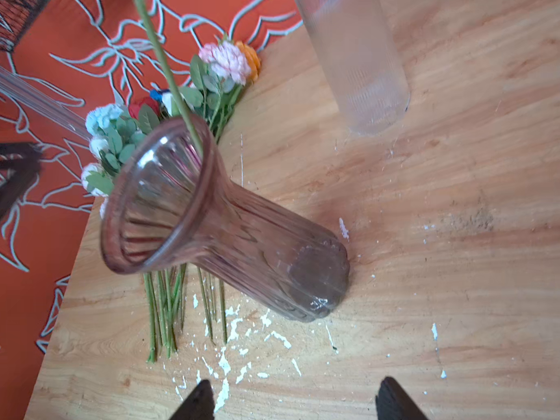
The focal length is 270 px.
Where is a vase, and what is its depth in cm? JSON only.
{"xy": [256, 229], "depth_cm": 19.9}
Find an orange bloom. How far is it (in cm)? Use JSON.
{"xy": [250, 55], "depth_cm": 51.2}
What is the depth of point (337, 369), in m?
0.281
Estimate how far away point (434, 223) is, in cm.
27.9
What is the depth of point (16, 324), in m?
0.632
